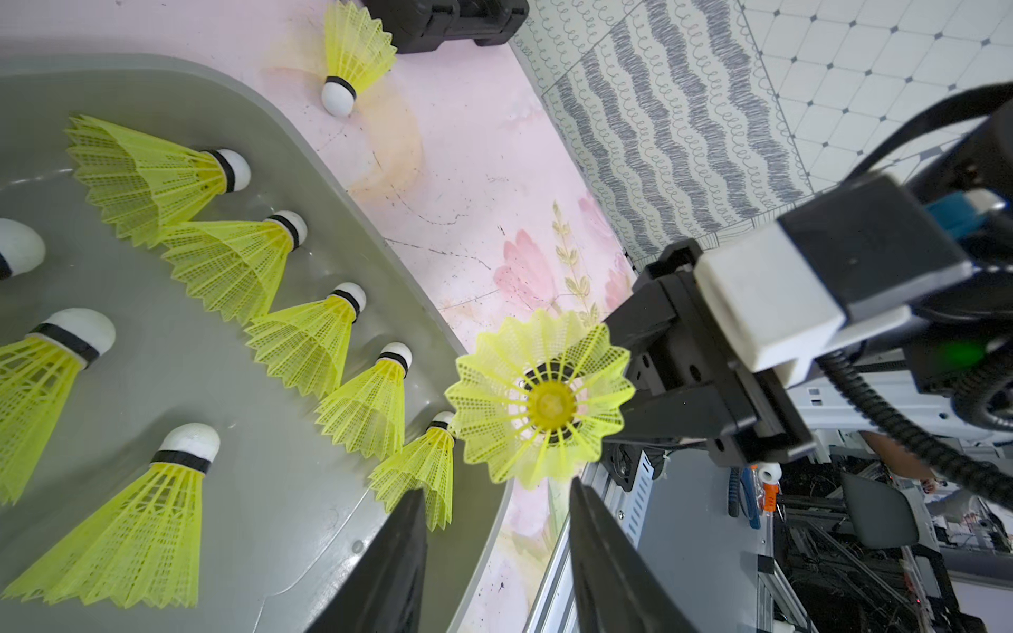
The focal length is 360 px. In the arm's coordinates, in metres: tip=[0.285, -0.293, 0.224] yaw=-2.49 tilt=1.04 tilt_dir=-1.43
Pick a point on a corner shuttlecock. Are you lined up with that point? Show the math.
Corner shuttlecock: pixel (536, 399)
Spot straight below the gripper: (305, 481)
Gap right in the image ~ 0.038 m
Gap up in the image ~ 0.033 m
Image right, in the arm's axes = (cos(yaw), sin(yaw)) = (cos(-2.49), sin(-2.49)) = (-0.795, -0.606)
Image up, in the arm's axes = (-sin(yaw), cos(yaw)) = (0.606, -0.795)
Move = gap right * image right + gap up * image up = 0.038 * (-0.795, -0.606) + 0.033 * (0.606, -0.795) = (-0.010, -0.049) m
New position = tip + move = (0.285, -0.293) + (-0.010, -0.049) = (0.275, -0.342) m
Distance to move = sqrt((-0.010)**2 + (-0.049)**2) = 0.050 m
Lined up (within 0.02 m)? 0.050 >= 0.02, so no
